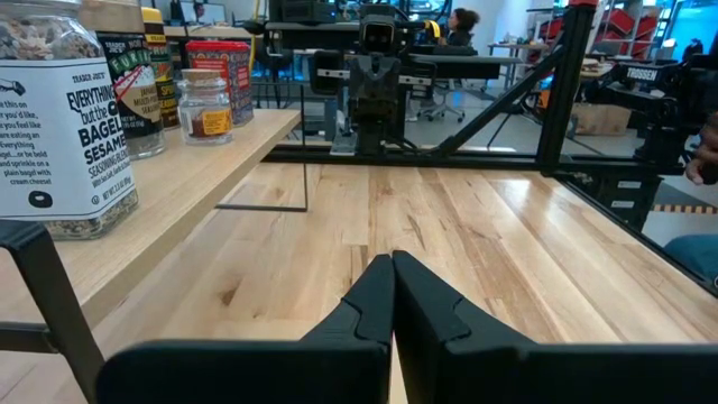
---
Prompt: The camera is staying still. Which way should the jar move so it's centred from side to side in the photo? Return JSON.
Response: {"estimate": "right"}

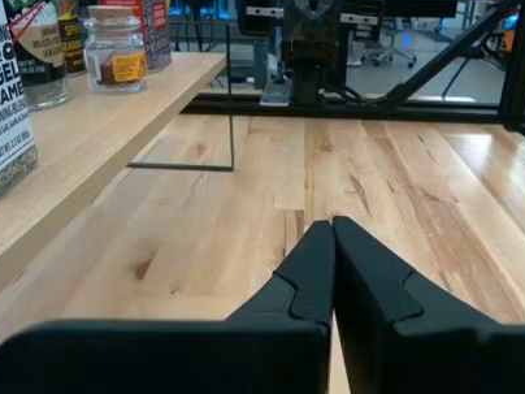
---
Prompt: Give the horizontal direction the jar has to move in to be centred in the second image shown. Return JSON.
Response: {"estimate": "right"}

